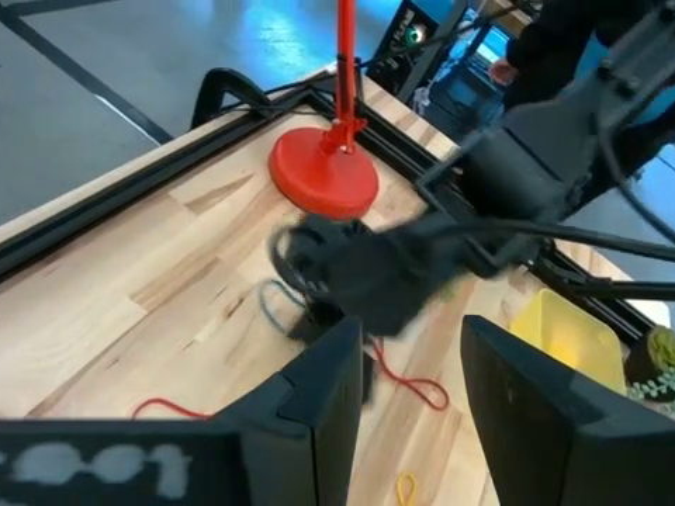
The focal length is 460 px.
[request] Please estimate the fingertips' distance from the black frame rail at column 2, row 260. (in millimeters) Reply in plain English.
[reply] Straight-line range from the fingertips to the black frame rail at column 2, row 260: 394 millimetres.
